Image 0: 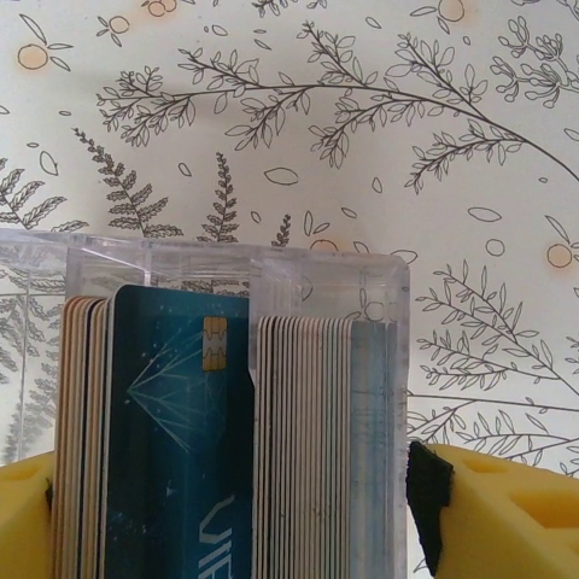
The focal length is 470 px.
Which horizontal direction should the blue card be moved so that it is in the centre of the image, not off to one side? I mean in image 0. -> right
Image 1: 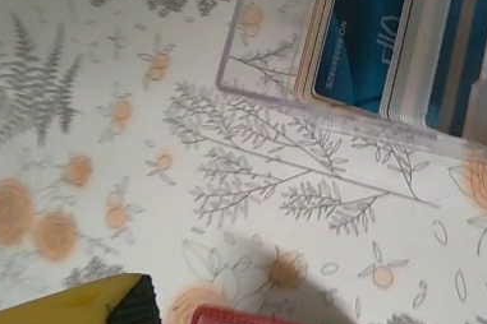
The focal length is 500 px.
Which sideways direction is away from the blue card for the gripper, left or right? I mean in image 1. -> left
